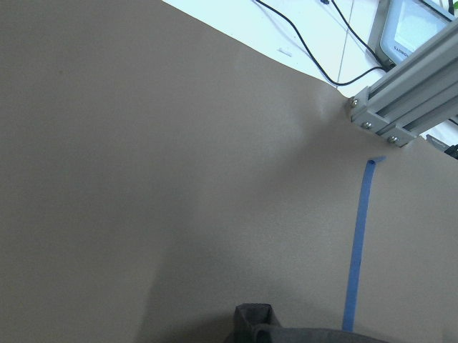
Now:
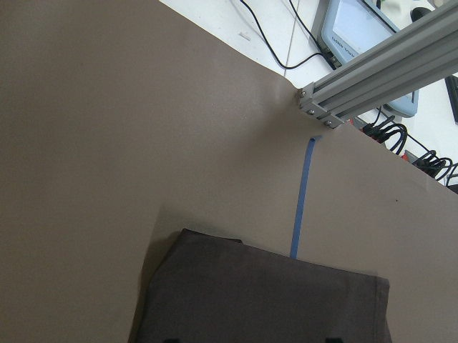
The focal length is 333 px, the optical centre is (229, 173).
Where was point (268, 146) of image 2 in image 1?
[309, 168]
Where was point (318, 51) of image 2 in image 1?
[377, 64]
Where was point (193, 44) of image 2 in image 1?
[212, 50]
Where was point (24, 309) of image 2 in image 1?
out of view
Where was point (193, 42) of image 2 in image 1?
[212, 48]
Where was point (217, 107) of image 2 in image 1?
[240, 121]
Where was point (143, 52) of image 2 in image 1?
[148, 60]
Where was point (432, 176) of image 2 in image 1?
out of view
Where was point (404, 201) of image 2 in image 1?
out of view
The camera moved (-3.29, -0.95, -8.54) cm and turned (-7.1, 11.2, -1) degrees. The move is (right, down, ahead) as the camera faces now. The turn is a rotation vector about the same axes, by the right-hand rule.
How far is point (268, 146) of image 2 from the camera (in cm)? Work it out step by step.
In image 1: (309, 168)
Lens distortion: small
Corrected for the turn = (309, 168) rotated by (7.1, -11.2, 1) degrees = (243, 128)
Disparity in x = 243 − 268 = -25 px
Pixels from centre = 243 − 229 = 14 px
Depth = (focal length × move right − pixels from centre × move ahead) / disparity = (333 × (-3.29) − 14 × (-8.54)) / (-25) = (-1095.57 − (-119.56)) / (-25) = -976.01 / (-25) = 39.0 cm
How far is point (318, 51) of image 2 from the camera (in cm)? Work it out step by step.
In image 1: (377, 64)
Lens distortion: small
Corrected for the turn = (377, 64) rotated by (7.1, -11.2, 1) degrees = (312, 27)
Disparity in y = 27 − 51 = -24 px
Pixels from centre = 27 − 173 = -146 px
Depth = (focal length × move down − pixels from centre × move ahead) / disparity = (333 × (-0.95) − (-146) × (-8.54)) / (-24) = (-316.35 − 1246.84) / (-24) = -1563.19 / (-24) = 65.1 cm
